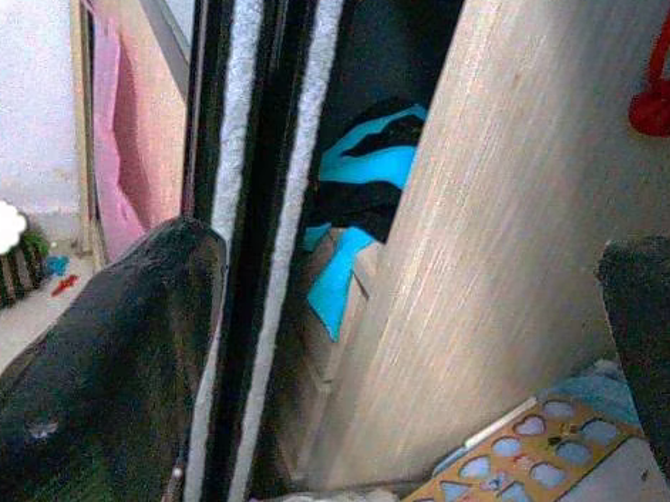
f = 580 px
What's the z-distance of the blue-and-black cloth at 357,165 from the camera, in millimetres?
499 millimetres.
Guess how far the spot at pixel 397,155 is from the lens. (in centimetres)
It's 49.2 centimetres away.
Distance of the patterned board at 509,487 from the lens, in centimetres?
The patterned board at 509,487 sits about 53.9 centimetres away.
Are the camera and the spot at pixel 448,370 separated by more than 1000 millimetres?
Nope.
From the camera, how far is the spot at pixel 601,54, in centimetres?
That's 34.2 centimetres.
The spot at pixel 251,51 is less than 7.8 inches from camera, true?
Nope.
